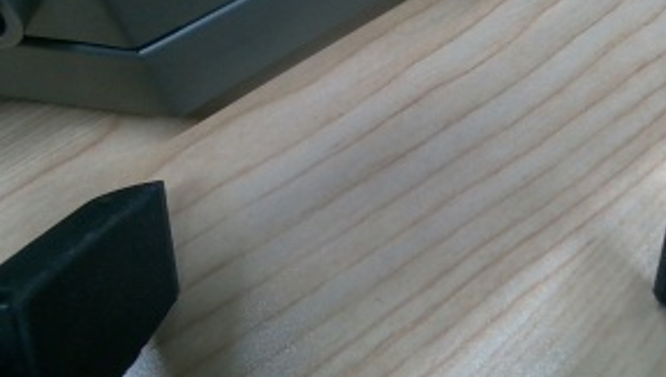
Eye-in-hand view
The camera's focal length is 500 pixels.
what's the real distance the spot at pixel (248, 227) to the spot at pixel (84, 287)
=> Approx. 6.4 cm
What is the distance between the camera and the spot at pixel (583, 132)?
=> Approx. 14.1 cm
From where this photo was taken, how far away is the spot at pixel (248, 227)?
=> Approx. 12.9 cm
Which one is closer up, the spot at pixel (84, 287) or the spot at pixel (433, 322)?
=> The spot at pixel (84, 287)
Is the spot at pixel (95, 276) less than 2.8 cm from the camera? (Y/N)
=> N
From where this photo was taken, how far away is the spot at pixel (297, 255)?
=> Approx. 12.5 cm
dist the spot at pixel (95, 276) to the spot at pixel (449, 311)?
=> Approx. 7.8 cm
